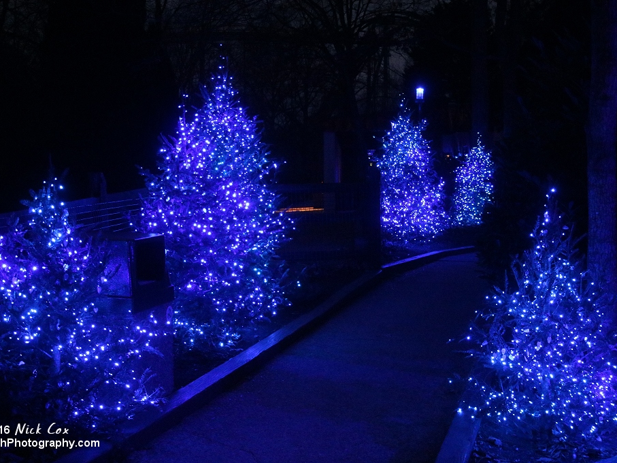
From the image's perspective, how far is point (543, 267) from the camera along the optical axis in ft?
18.5

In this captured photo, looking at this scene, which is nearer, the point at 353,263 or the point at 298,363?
the point at 298,363

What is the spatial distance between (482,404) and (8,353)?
3.76 metres

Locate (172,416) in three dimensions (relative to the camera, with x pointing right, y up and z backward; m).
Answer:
(-1.14, -1.55, -5.50)

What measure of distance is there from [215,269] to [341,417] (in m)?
2.76

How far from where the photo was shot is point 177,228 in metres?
7.67

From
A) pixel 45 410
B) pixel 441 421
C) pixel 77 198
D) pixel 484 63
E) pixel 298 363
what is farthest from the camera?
pixel 484 63

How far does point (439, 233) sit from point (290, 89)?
21.0 feet

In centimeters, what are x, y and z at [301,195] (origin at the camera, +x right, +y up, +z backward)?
(-15, 73, -1310)

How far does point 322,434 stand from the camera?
17.8 feet

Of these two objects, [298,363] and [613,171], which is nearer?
[613,171]

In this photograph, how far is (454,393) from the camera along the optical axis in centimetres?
645

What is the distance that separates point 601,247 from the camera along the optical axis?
232 inches

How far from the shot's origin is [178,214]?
7728 mm

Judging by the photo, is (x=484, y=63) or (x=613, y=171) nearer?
(x=613, y=171)

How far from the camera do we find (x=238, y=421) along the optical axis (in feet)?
18.6

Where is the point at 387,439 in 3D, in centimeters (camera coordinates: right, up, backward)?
(64, -170, -536)

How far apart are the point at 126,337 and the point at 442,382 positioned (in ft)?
10.9

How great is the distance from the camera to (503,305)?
582 centimetres

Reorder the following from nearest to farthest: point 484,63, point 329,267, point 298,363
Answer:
point 298,363
point 329,267
point 484,63

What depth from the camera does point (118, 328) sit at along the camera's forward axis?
5.21 meters

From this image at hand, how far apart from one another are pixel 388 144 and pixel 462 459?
13.0 m

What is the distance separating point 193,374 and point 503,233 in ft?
12.5
